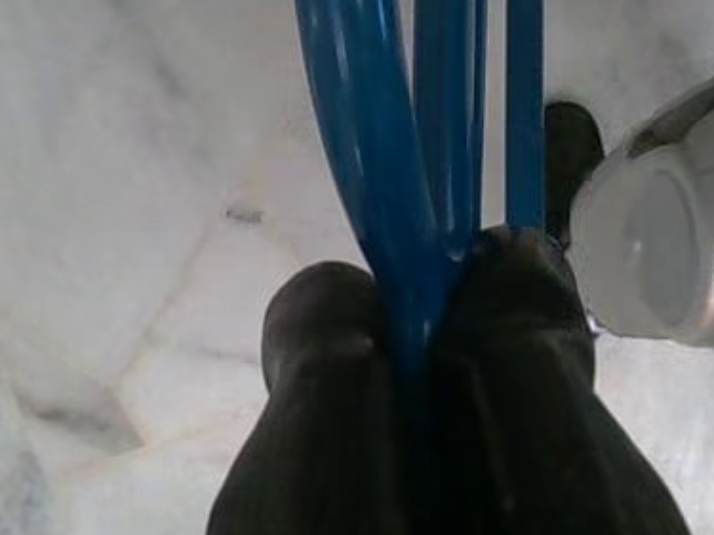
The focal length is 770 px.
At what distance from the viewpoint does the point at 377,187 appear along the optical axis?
2.94 inches

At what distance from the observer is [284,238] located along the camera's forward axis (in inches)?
24.88

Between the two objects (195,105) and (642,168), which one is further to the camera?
(195,105)

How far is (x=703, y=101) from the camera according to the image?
0.905ft

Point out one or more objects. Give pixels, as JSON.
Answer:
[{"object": "blue hanger", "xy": [366, 101]}]

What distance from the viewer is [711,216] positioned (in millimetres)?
250

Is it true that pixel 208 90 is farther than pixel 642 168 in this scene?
Yes

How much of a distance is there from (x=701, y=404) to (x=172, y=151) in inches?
18.79

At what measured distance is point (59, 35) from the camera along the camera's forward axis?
0.627 m

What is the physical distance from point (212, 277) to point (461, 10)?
0.544 m

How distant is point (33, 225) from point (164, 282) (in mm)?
125

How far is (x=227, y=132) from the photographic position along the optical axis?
2.046 ft

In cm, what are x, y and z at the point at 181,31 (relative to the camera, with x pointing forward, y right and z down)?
(61.4, -13.9, -18.9)

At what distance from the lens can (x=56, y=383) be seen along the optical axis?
2.296 ft

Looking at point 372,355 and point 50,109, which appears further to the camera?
point 50,109

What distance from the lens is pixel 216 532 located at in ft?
0.232

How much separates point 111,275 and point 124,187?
0.076 m

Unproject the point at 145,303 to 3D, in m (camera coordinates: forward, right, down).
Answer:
(0.651, -0.179, 0.032)
